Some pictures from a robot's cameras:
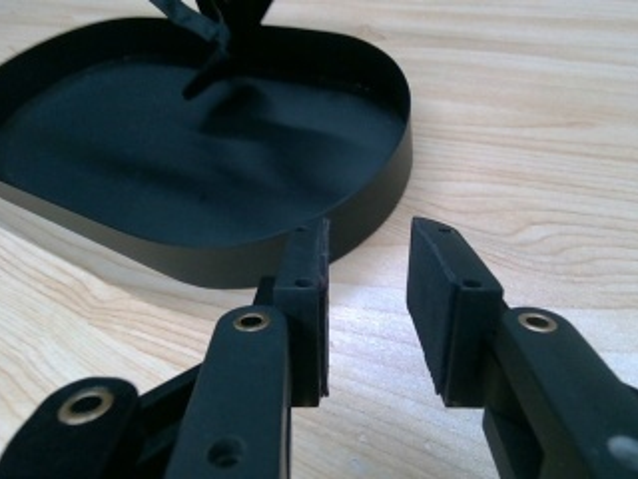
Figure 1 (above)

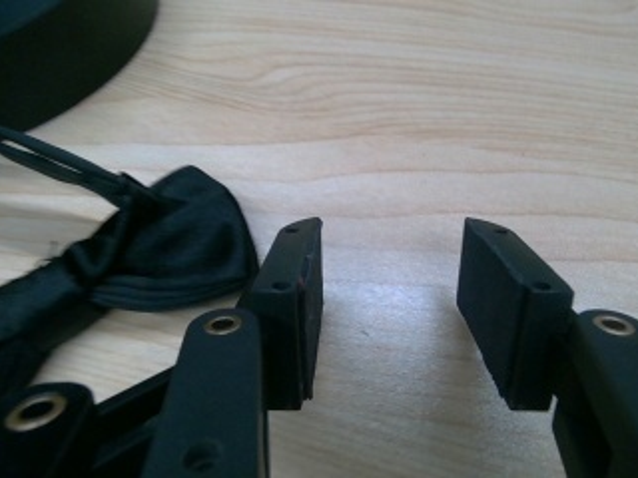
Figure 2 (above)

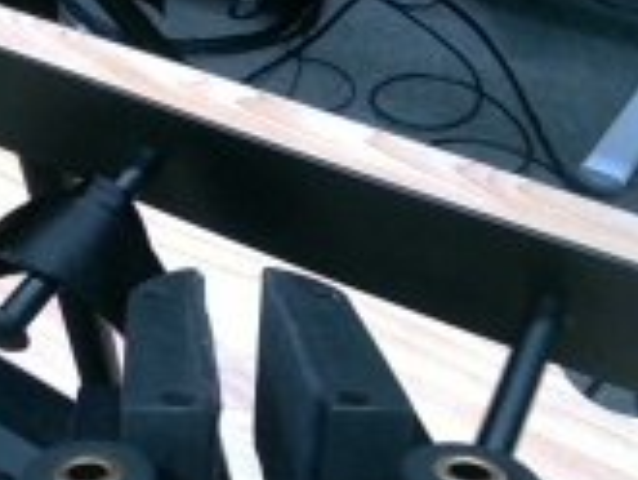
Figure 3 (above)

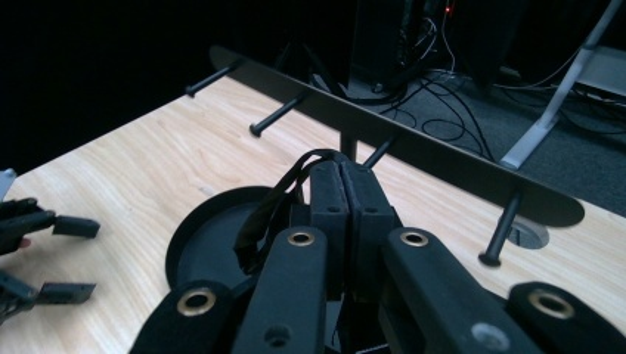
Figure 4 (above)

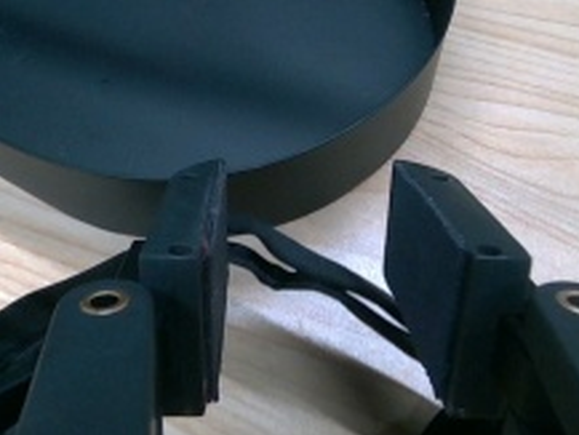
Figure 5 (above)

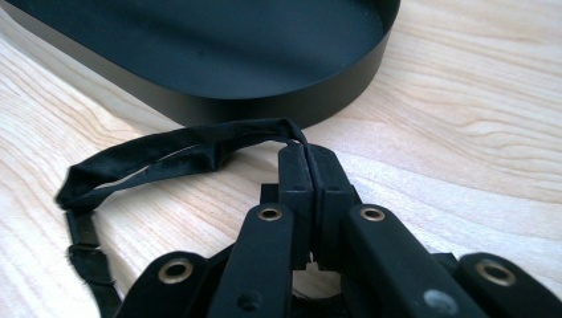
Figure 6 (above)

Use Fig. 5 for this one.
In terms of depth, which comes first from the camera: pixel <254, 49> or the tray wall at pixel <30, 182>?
the tray wall at pixel <30, 182>
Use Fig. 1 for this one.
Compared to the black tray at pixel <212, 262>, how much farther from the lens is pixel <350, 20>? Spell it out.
fifteen centimetres
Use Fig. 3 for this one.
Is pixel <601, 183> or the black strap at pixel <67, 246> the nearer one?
the black strap at pixel <67, 246>
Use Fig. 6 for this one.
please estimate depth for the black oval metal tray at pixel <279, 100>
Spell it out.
twelve centimetres
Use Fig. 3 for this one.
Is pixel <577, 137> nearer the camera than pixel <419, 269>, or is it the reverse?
pixel <419, 269>
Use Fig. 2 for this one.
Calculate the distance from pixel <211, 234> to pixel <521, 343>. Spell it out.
eight centimetres
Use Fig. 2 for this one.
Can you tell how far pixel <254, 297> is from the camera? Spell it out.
seven centimetres
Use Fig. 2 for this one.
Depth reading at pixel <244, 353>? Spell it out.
six centimetres
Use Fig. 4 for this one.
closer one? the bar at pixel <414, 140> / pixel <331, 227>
pixel <331, 227>
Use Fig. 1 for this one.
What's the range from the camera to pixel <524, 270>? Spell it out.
sixteen centimetres
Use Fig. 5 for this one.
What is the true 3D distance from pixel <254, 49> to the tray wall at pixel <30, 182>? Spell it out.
eight centimetres
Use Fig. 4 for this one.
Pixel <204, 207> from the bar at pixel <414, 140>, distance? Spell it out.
twenty-six centimetres
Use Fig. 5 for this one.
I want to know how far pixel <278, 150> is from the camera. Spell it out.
seventeen centimetres
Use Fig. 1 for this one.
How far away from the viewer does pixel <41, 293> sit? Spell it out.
twenty centimetres
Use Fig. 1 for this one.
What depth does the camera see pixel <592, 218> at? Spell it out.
seventeen centimetres
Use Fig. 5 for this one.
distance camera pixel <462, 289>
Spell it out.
eight centimetres
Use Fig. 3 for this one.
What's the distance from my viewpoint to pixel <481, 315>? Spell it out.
thirteen centimetres
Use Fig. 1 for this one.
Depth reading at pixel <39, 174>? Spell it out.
twenty-six centimetres
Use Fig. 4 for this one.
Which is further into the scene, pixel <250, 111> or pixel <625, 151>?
pixel <625, 151>
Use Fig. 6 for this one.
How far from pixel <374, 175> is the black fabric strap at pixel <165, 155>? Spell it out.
nine centimetres
